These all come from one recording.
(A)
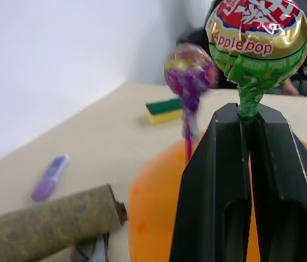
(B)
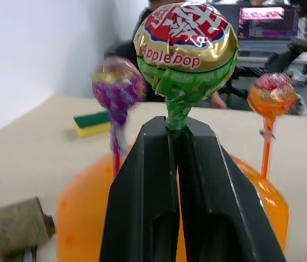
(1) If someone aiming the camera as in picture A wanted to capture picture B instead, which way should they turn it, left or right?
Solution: right
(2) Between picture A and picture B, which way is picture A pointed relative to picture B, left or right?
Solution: left
